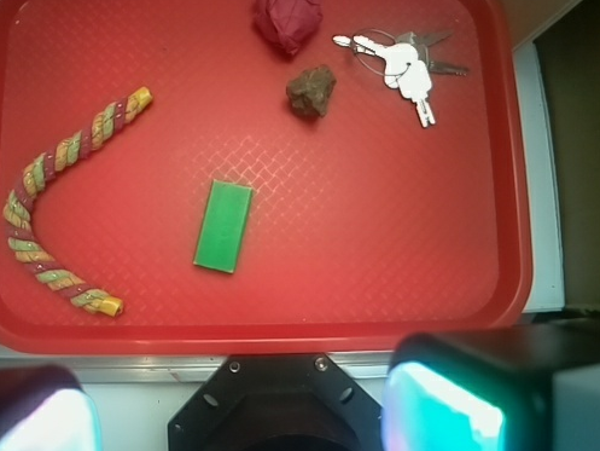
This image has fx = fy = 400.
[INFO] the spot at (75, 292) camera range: 0.256 m
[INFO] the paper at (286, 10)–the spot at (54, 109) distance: 0.183 m
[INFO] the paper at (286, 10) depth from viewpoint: 0.281 m
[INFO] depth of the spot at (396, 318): 0.297 m
